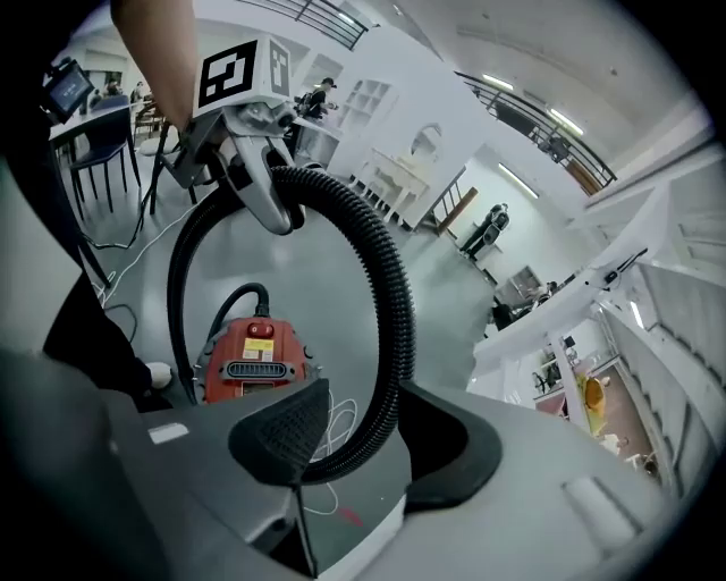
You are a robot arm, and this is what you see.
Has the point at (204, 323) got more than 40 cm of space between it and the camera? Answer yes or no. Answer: yes
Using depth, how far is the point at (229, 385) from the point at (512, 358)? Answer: Estimated: 177.8 cm.
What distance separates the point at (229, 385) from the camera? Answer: That's 25.1 cm.
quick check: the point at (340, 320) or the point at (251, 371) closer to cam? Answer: The point at (251, 371) is nearer.
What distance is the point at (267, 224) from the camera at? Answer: About 14.8 cm from the camera.
